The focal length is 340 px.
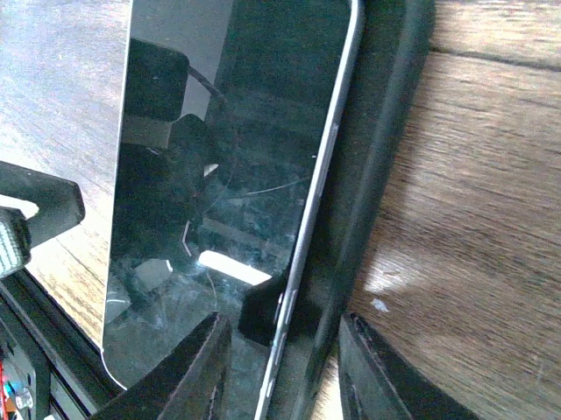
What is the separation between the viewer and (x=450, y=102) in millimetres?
76

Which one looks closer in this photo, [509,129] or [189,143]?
[509,129]

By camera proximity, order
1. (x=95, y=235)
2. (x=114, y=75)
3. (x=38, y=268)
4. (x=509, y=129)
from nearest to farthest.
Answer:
(x=509, y=129) < (x=114, y=75) < (x=95, y=235) < (x=38, y=268)

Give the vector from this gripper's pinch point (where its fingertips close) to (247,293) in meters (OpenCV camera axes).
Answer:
(-0.011, -0.010, 0.005)

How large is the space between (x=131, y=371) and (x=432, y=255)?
0.446 ft

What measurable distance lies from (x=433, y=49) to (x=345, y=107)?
0.023m

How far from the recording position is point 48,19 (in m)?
0.176

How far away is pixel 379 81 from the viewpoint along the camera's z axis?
0.074 m

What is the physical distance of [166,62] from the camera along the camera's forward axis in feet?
0.347

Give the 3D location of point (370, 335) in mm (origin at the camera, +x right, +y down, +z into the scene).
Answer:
(21, 28, 76)

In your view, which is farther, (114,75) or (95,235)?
(95,235)

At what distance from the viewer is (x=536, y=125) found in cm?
6.8

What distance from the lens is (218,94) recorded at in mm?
96

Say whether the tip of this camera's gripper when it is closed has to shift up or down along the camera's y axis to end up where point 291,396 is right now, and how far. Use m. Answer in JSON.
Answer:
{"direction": "down", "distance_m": 0.021}

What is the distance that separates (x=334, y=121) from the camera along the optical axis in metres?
0.078

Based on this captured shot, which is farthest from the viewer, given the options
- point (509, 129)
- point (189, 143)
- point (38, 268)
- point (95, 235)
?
point (38, 268)

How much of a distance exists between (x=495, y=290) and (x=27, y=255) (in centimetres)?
11.8

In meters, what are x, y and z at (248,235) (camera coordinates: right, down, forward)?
(-0.009, 0.007, 0.097)

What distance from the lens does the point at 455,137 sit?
0.076 m

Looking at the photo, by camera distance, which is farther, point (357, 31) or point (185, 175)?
point (185, 175)

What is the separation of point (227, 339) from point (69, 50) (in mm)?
164

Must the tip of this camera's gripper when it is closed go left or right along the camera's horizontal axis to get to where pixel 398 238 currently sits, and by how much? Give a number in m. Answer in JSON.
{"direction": "right", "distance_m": 0.029}

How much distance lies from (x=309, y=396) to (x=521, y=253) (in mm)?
68

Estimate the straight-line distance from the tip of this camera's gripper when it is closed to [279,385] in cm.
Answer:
2.0

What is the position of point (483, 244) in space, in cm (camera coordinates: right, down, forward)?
(4.6, 0.8, 7.6)

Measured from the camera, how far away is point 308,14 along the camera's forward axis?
0.256ft

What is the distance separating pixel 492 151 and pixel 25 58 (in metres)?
0.244
